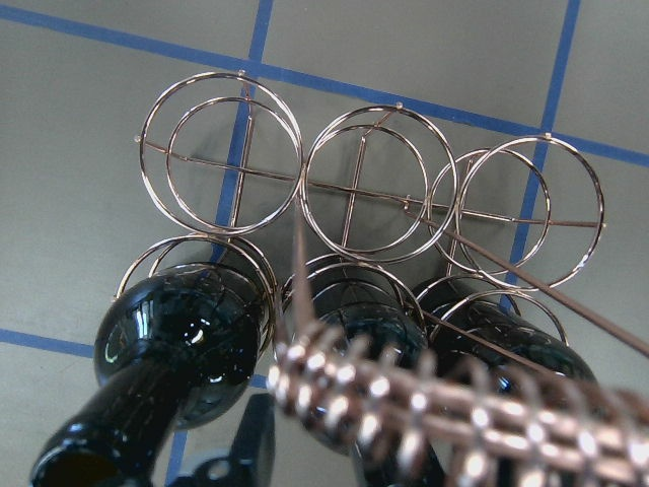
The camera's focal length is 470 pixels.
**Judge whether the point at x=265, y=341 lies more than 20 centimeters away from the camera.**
Yes.

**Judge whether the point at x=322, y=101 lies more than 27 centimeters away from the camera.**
Yes.

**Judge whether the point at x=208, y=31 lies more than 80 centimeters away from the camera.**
No.

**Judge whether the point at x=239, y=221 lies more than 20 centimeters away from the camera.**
Yes.

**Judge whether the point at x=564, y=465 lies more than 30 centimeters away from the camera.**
No.

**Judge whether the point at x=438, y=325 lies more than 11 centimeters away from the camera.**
Yes.

